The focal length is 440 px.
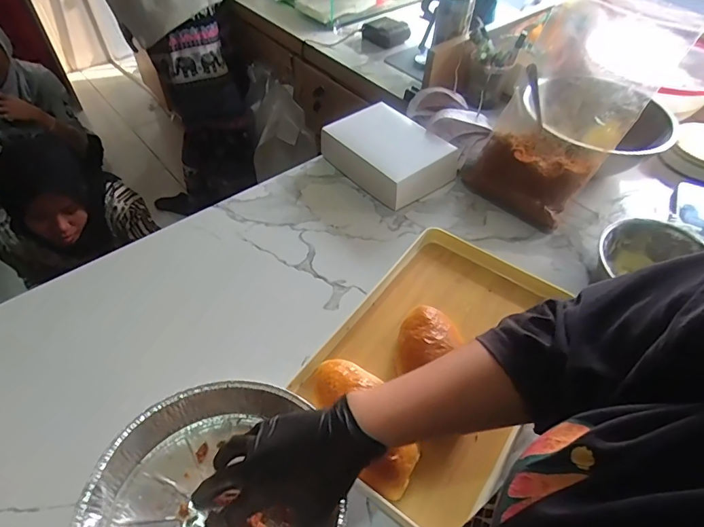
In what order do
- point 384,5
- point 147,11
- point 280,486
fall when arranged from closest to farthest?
1. point 280,486
2. point 147,11
3. point 384,5

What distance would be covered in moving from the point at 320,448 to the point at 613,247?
1.715 ft

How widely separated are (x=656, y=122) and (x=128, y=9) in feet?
4.022

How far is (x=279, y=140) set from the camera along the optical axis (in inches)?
53.31

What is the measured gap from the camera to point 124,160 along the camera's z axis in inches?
84.09

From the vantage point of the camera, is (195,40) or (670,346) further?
(195,40)

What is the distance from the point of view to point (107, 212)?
117.5 centimetres

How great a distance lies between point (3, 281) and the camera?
1.660 metres

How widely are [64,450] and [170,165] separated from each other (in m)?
2.471

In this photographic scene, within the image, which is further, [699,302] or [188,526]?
[188,526]

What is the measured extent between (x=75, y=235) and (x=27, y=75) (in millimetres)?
870

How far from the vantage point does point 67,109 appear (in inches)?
62.85

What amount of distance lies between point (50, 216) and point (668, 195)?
1273 millimetres

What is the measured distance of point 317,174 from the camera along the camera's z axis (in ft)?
2.535

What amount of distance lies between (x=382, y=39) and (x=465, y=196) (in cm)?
58.7

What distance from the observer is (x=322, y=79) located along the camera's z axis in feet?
3.704

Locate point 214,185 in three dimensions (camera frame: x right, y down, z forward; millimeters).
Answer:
(-491, -278, 1573)

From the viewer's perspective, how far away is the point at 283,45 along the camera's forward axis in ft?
3.912

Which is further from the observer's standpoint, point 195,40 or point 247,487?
point 195,40

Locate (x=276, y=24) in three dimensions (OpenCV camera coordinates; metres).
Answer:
(-0.202, -0.643, 1.183)

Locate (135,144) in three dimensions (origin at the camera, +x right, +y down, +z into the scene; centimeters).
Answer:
(-109.2, -59.8, 222.1)

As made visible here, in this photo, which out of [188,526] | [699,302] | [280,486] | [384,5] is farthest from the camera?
[384,5]

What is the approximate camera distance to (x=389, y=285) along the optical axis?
24.02 inches
